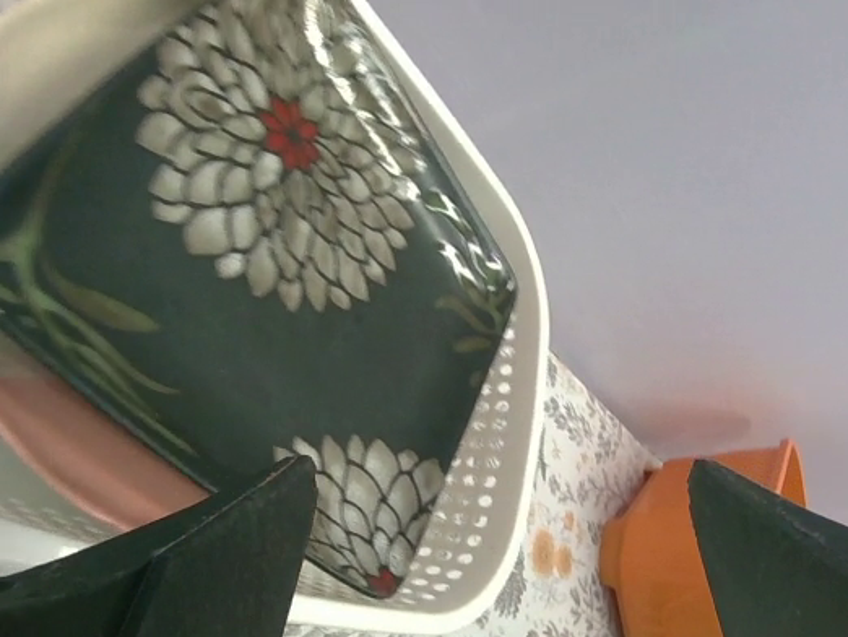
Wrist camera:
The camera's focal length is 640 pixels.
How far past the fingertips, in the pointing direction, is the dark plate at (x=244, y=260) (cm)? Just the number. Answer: 10
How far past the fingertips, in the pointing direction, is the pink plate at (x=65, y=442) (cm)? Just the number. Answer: 3
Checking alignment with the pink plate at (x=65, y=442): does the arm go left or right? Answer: left
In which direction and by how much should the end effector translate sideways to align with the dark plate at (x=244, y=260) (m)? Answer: left by 0.09
